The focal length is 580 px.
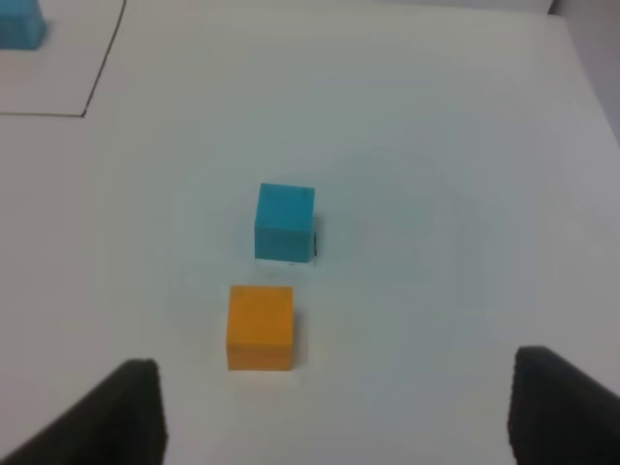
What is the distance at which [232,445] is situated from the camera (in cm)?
34.7

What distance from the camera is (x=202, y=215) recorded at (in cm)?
46.3

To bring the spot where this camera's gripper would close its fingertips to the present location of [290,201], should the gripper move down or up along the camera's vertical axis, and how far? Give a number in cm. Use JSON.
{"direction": "up", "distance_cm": 5.5}

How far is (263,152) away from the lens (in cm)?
51.4

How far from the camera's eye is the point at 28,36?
0.576 metres

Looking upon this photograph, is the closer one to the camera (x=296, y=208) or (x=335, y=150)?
(x=296, y=208)

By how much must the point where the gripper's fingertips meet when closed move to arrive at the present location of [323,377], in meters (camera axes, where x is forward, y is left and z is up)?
(0.258, -0.005, -0.060)

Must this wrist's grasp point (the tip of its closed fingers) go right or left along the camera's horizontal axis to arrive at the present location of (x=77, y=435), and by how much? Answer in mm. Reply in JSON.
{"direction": "left", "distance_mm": 43}

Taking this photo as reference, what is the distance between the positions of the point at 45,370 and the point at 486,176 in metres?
0.370

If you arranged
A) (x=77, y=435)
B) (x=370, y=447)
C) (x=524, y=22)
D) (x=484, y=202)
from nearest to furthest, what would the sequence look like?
1. (x=77, y=435)
2. (x=370, y=447)
3. (x=484, y=202)
4. (x=524, y=22)

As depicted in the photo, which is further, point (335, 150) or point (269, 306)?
point (335, 150)

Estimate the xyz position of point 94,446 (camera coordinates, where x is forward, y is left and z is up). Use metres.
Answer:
(0.103, 0.037, -0.037)

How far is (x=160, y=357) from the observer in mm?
382

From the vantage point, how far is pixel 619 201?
48.8 centimetres

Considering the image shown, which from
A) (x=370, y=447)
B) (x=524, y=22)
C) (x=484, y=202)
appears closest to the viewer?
(x=370, y=447)

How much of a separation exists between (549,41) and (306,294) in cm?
42.9

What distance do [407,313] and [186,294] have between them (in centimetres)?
15.7

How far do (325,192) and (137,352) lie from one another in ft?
0.647

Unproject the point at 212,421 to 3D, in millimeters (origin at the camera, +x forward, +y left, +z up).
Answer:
(356, 58, -112)

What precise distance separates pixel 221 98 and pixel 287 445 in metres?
0.340

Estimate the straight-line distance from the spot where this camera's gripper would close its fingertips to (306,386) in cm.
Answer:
26.2

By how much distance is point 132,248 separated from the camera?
440 mm

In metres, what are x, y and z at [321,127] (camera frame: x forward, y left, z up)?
(0.538, -0.012, 0.100)

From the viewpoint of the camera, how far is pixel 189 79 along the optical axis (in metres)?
0.578

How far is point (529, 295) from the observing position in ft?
1.390

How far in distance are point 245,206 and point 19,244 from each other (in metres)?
0.170

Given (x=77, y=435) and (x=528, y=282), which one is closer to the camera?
(x=77, y=435)
